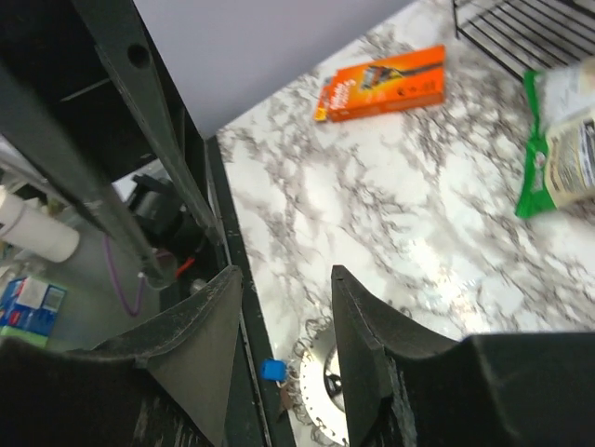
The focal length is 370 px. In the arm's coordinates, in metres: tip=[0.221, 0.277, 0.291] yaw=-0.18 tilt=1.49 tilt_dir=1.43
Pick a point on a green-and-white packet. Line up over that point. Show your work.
Green-and-white packet: pixel (558, 158)
Spot straight below the gripper: (411, 392)
Offset right in the image: about 0.185 m
Offset up in the image: about 0.180 m
Image right, in the arm's axes = (cos(yaw), sin(yaw)) = (cos(-0.18), sin(-0.18)) = (0.984, -0.179)
Image up, in the arm's axes = (-sin(yaw), cos(yaw)) = (0.179, 0.984)
Move = offset right * image right + offset up * image up = 0.185 * (0.984, -0.179) + 0.180 * (0.179, 0.984) = (0.214, 0.144) m
New position = tip + move = (0.221, 0.277) + (0.214, 0.144) = (0.435, 0.421) m
Distance to move = sqrt(0.214^2 + 0.144^2) = 0.258 m
Lined up before the move (within 0.02 m)? 0.258 >= 0.02, so no
